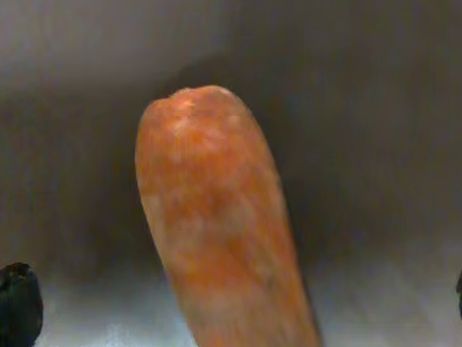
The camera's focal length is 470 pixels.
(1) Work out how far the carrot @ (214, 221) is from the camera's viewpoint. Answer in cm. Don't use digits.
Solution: Nine centimetres.
